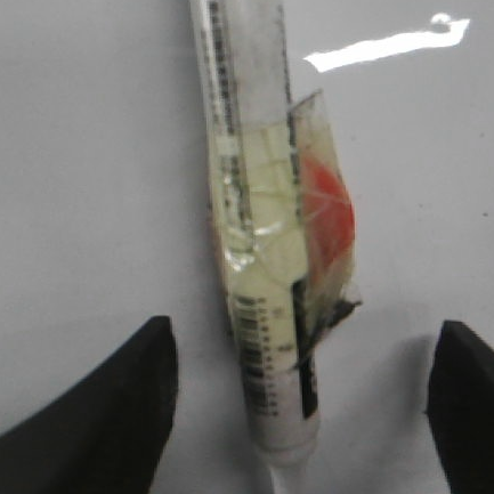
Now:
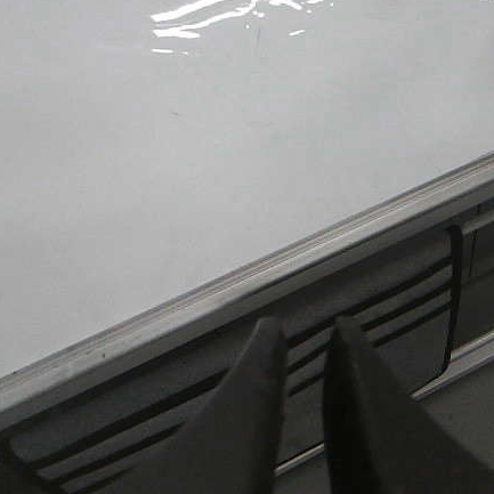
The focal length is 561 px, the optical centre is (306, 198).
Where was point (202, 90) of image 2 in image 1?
out of view
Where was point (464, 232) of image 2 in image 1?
out of view
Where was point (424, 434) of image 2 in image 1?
on the gripper
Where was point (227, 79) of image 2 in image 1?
out of view
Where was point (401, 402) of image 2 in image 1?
on the gripper
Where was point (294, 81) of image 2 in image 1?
out of view
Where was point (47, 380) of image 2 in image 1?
out of view
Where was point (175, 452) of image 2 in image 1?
on the gripper
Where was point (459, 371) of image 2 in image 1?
out of view
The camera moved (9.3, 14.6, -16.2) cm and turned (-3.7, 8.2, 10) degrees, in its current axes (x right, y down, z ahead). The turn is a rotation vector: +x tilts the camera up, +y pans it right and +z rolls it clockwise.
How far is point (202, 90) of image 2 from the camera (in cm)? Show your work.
In image 1: out of view, so can't triangulate
Estimated depth ≈ 31.9 cm
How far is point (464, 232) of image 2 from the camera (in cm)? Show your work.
In image 1: out of view, so can't triangulate
Estimated depth ≈ 49.4 cm
